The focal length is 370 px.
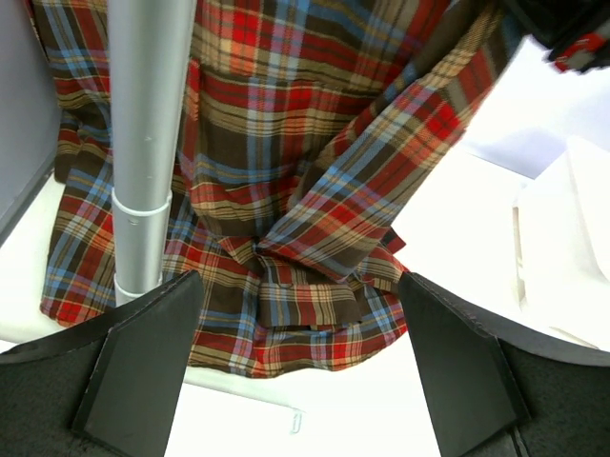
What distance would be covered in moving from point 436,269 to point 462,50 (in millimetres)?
459

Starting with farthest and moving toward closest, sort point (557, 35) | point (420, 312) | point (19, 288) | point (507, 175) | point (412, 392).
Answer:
point (507, 175)
point (412, 392)
point (19, 288)
point (557, 35)
point (420, 312)

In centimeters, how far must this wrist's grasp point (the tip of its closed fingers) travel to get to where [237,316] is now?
31.7

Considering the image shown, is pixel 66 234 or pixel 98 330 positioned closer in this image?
pixel 98 330

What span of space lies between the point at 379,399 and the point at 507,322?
0.427 metres

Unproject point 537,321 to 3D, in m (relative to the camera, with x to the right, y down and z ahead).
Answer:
(0.401, 0.156, 0.640)

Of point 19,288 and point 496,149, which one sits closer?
point 19,288

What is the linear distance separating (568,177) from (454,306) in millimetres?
653

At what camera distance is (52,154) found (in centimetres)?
49.7

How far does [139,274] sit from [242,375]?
287mm

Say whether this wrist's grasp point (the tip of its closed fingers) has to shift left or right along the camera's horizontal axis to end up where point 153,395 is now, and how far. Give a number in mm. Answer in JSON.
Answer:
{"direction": "left", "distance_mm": 40}

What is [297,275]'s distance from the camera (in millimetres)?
468

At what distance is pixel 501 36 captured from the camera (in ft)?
0.644

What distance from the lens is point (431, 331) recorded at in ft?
0.375

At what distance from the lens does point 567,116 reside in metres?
0.785

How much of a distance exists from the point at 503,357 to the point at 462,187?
2.482 ft

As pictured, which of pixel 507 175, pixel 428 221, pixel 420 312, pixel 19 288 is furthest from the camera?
pixel 507 175

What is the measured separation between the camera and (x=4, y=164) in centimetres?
45.9

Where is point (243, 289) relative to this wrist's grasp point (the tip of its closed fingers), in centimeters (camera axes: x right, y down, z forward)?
(-7.6, 5.3, 31.1)

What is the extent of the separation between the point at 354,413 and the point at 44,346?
0.440 metres

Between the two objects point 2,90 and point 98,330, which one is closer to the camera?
point 98,330

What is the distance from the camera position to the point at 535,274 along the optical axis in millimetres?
614

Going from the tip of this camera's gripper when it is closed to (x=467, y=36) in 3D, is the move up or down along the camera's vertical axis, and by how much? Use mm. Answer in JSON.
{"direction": "up", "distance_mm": 129}

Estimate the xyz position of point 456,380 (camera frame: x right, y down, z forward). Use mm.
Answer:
(39, 39, 96)

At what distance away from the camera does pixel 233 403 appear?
402 mm

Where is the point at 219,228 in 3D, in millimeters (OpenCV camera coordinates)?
(-97, -3, 416)

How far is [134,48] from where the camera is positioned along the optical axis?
0.303ft
